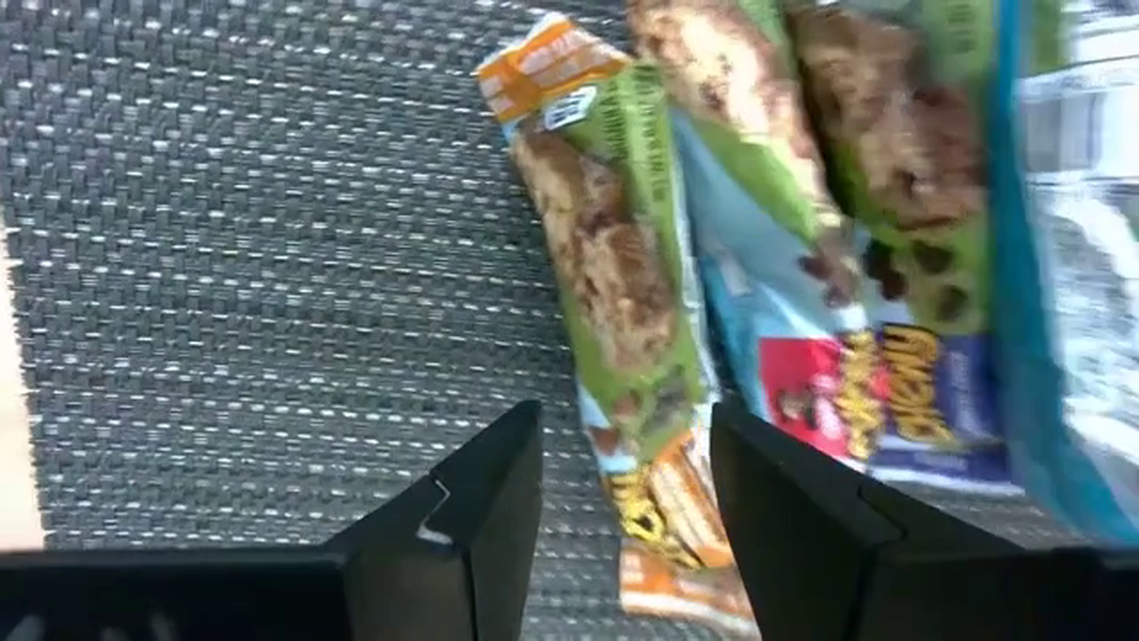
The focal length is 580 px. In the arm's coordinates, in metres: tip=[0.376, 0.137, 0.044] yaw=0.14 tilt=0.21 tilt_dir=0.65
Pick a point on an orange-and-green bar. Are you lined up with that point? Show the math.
Orange-and-green bar: pixel (613, 294)
Spot straight below the gripper: (619, 414)
Offset right in the picture ≈ -0.003 m
Offset up in the picture ≈ 0.025 m
Picture right, in the arm's axes = (cos(yaw), sin(yaw)) = (cos(0.14), sin(0.14)) = (0.990, 0.140)
Picture up, in the arm's axes = (-sin(yaw), cos(yaw)) = (-0.140, 0.990)
Move = offset right * picture right + offset up * picture up = -0.003 * (0.990, 0.140) + 0.025 * (-0.140, 0.990) = (-0.006, 0.024) m
New position = tip + move = (0.376, 0.137) + (-0.006, 0.024) = (0.370, 0.161) m
Length of the move = sqrt((-0.006)^2 + 0.024^2) = 0.025 m
Lined up (within 0.02 m)? 0.025 >= 0.02, so no
